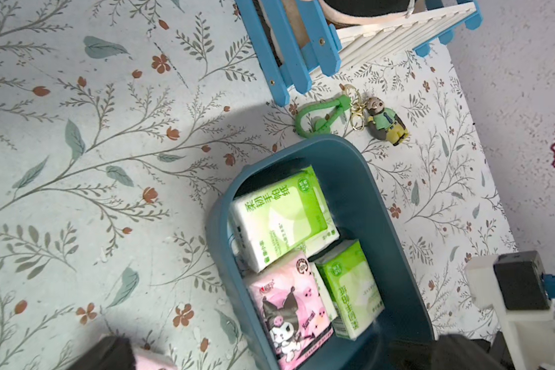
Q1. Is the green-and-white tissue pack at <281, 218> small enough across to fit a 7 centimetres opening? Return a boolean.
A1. True

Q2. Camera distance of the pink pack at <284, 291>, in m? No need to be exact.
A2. The depth is 0.26 metres.

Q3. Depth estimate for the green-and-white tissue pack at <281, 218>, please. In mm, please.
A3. The green-and-white tissue pack at <281, 218> sits about 271 millimetres away.

